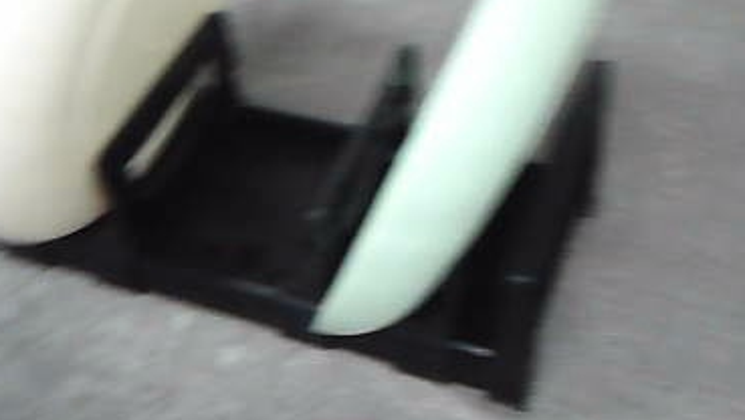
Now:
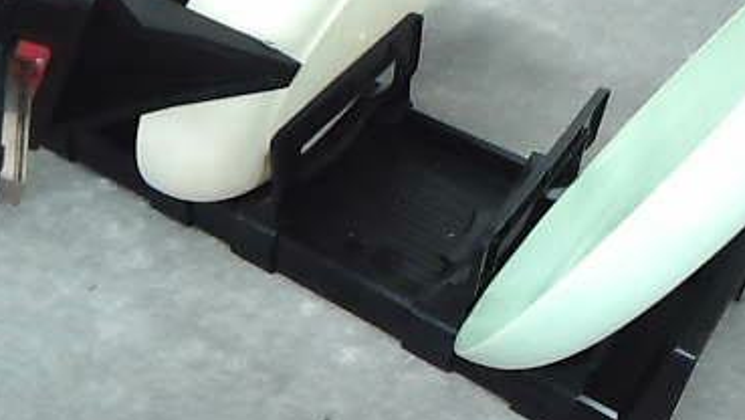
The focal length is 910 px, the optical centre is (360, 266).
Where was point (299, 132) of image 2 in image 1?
[121, 152]
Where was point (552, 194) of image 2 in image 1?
[386, 156]
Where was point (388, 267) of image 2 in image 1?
[254, 261]
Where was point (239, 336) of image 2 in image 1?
[119, 362]
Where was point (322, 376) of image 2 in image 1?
[207, 382]
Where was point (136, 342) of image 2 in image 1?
[17, 393]
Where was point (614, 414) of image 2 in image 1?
[489, 352]
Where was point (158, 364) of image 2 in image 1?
[43, 409]
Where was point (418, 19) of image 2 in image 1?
[217, 17]
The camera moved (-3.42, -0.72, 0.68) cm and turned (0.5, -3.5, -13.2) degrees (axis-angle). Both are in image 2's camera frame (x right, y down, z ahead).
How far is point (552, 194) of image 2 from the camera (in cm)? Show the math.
Same point in image 1: (386, 156)
Lens distortion: small
Corrected for the turn = (386, 156) rotated by (-0.5, 3.5, 13.2) degrees = (465, 179)
Shift in x = 465 - 552 = -87 px
Pixels from centre = 465 - 360 = 105 px
Depth = (focal length * move right - pixels from centre * move ahead) / shift = (910 * (-3.42) - 105 * 0.68) / (-87) = (-3112.2 - 71.4) / (-87) = -3183.6 / (-87) = 36.6 cm
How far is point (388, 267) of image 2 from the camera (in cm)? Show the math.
Same point in image 1: (254, 261)
Lens distortion: small
Corrected for the turn = (254, 261) rotated by (-0.5, 3.5, 13.2) degrees = (313, 251)
Shift in x = 313 - 388 = -75 px
Pixels from centre = 313 - 360 = -47 px
Depth = (focal length * move right - pixels from centre * move ahead) / shift = (910 * (-3.42) - (-47) * 0.68) / (-75) = (-3112.2 - (-31.96)) / (-75) = -3080.24 / (-75) = 41.1 cm
